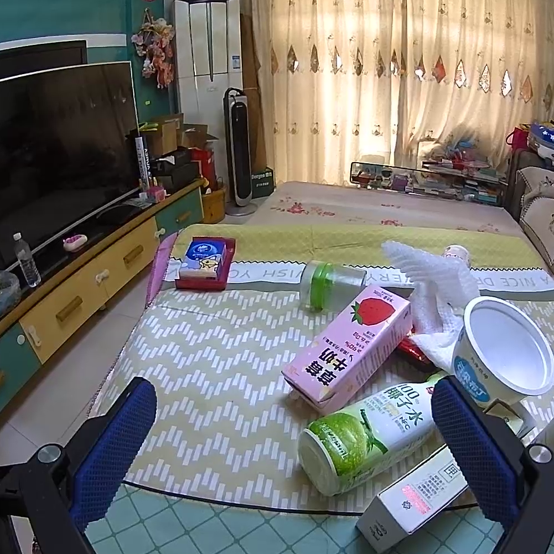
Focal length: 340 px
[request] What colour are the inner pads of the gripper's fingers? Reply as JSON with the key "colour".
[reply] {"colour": "blue"}
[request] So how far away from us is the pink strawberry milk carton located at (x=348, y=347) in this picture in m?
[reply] 0.280
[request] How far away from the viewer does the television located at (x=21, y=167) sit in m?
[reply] 1.111
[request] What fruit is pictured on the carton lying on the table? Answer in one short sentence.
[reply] The carton has a strawberry pictured on it.
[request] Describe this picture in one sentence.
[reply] A gripper reaches over a cloth-covered table holding a drink carton, a bottle, a tub and other items, in a living room with a large TV and curtains.
